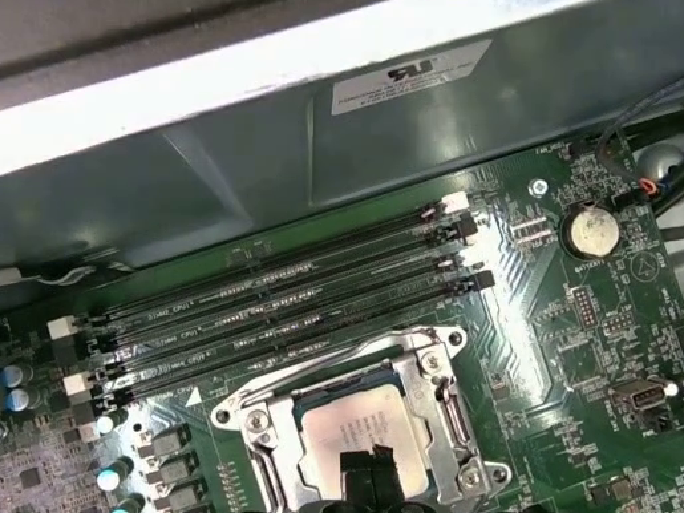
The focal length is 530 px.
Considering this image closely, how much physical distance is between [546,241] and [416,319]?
0.203 ft

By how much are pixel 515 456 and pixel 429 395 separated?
0.145 ft

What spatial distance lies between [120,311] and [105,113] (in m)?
0.16

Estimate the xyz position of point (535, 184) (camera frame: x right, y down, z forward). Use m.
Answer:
(0.078, -0.029, 0.213)

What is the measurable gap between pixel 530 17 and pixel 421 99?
53 millimetres

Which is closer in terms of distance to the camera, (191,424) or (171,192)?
(171,192)

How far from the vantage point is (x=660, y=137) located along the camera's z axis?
0.24 meters

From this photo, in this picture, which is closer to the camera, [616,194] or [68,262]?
[68,262]

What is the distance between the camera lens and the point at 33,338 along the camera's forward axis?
197 mm

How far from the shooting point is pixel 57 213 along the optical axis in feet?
0.38

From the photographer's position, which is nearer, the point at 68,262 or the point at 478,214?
the point at 68,262

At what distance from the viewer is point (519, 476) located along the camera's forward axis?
8.02 inches

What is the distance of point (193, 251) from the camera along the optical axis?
0.20 m

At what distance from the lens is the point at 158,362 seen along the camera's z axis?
0.648 feet

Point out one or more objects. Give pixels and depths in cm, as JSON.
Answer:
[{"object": "cpu", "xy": [353, 419], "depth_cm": 19.4}, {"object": "metal-framed socket", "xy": [449, 411], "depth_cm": 19.8}]

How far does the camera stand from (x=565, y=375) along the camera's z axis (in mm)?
209

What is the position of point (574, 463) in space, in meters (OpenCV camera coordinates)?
(0.091, 0.081, 0.205)

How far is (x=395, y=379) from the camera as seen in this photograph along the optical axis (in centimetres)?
19.8
